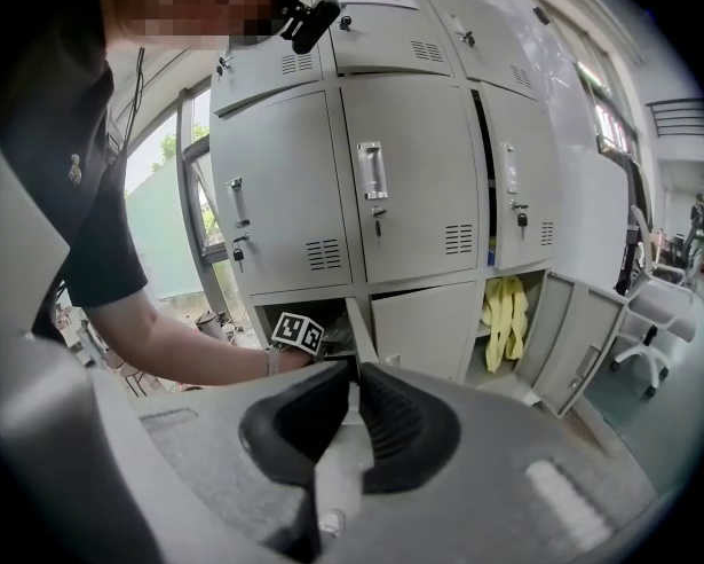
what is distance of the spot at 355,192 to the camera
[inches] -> about 12.4 in
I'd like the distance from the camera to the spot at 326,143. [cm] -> about 28.2 cm
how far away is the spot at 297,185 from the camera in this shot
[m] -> about 0.311 m
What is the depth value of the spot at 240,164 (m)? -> about 0.294 m
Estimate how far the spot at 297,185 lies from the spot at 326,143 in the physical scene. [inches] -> about 4.0 in
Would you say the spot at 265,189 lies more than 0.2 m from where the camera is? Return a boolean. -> true
